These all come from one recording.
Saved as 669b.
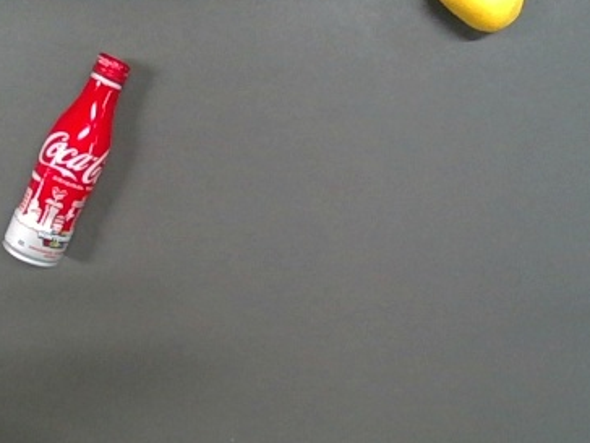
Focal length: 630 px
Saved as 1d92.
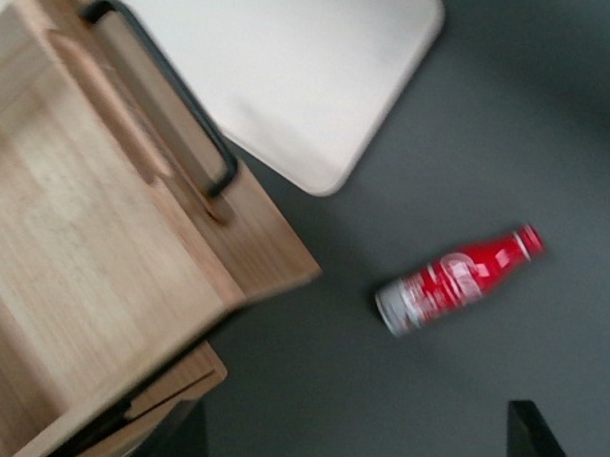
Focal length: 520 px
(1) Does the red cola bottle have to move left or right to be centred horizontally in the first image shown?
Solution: right
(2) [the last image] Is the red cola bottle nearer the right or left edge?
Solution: right
